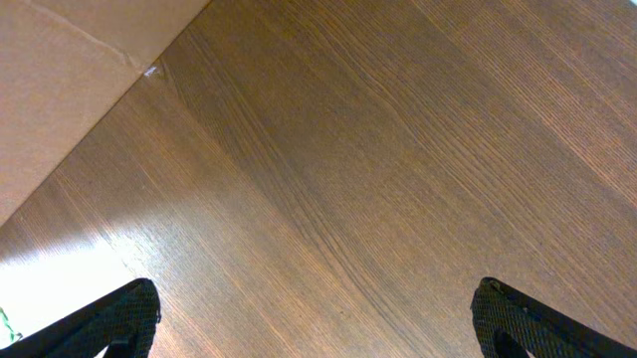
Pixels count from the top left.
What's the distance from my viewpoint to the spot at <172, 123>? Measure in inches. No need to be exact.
16

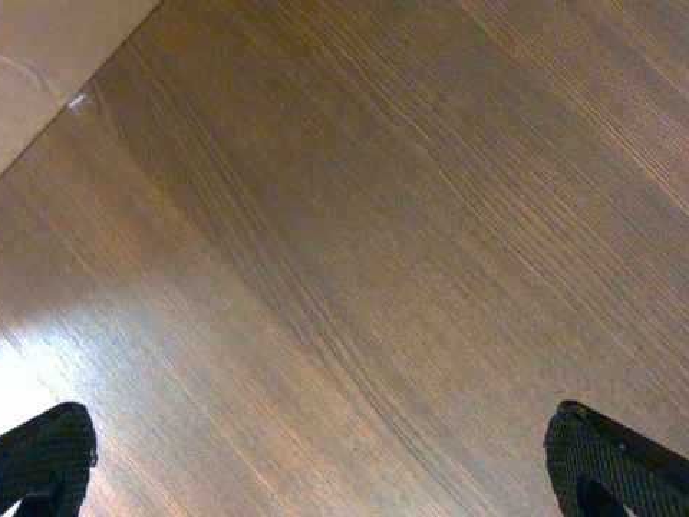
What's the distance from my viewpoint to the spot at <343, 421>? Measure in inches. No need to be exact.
15

